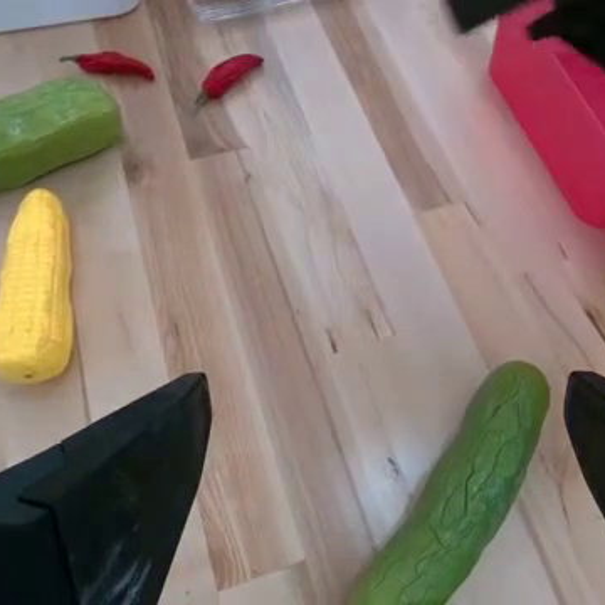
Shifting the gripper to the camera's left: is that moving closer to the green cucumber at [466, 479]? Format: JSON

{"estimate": "no"}

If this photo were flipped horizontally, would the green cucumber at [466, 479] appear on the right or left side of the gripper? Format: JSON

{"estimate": "left"}

